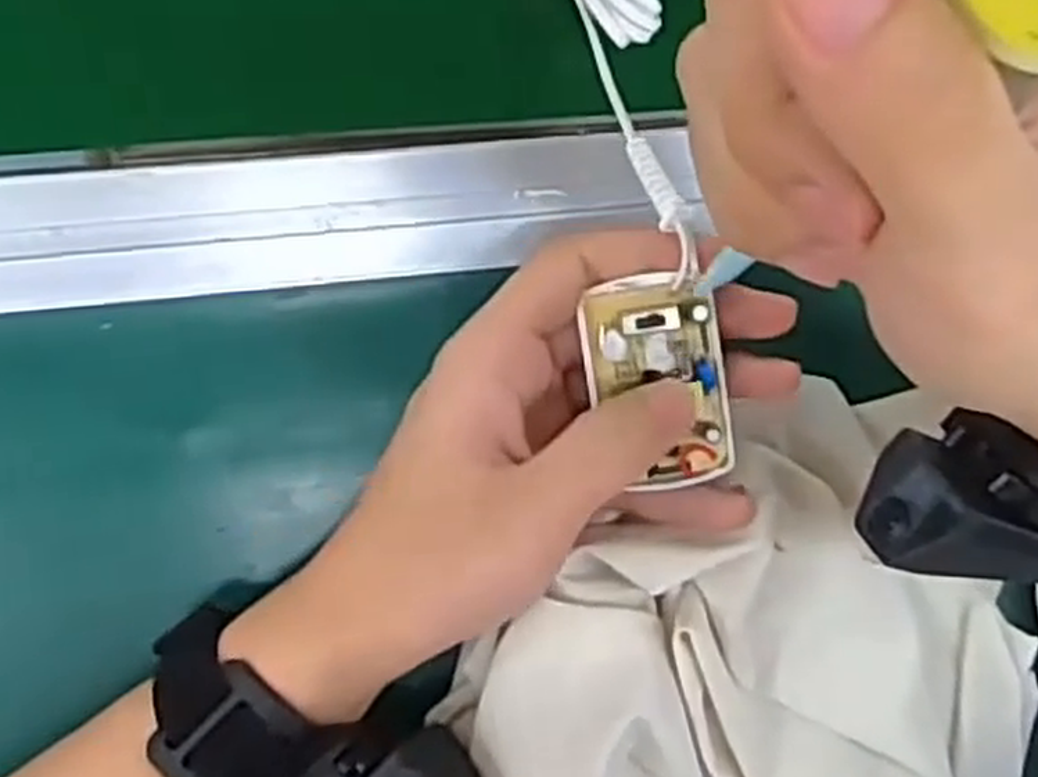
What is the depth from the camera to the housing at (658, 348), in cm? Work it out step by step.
Edge pixels: (640, 274), (671, 490)
Real span across the line of sight ≈ 6.1 cm
Apparent span = sqrt((671 - 640)^2 + (490 - 274)^2) = 218 px
Focal length ≈ 1100 px
Depth = focal length * real span / apparent span = 1100 * 6.1 / 218 = 30.8 cm
